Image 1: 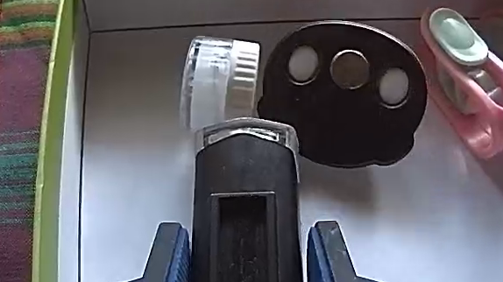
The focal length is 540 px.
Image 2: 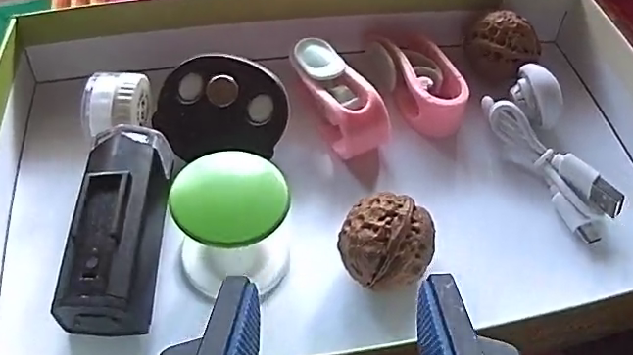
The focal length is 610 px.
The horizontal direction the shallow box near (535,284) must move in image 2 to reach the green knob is left.
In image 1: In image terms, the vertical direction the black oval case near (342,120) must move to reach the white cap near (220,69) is up.
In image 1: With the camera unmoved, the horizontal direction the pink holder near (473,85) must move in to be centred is left.
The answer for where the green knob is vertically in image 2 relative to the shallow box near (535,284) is up.
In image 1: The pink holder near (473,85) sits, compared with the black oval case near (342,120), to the right in the photo.
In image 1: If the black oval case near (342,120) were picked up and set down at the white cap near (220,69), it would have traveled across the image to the left.
